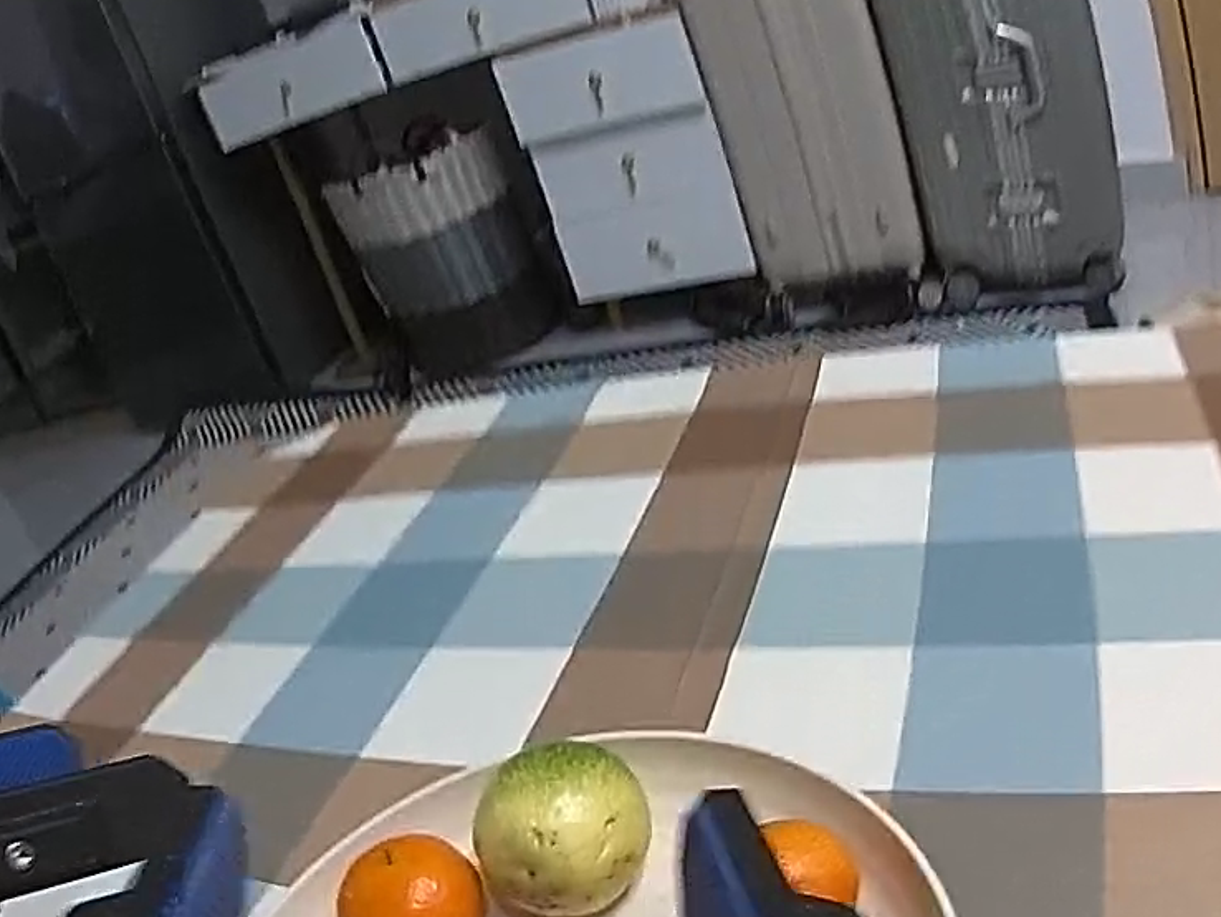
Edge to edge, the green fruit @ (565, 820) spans 4.7 centimeters.
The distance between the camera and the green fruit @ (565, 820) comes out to 25.6 centimeters.
